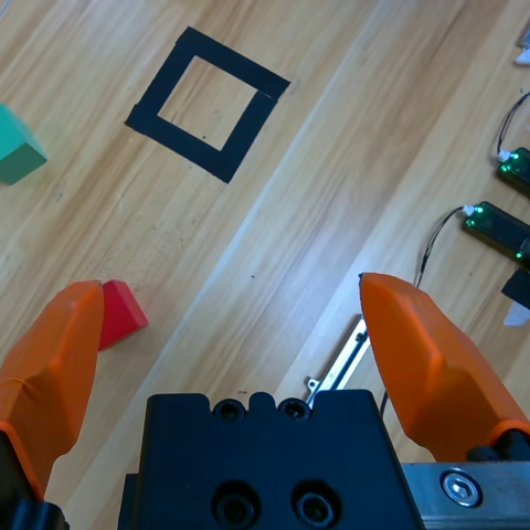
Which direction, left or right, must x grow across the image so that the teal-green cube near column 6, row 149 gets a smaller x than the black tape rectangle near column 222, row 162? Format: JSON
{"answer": "right"}
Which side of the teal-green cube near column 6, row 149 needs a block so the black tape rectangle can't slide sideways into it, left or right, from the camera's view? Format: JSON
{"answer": "right"}
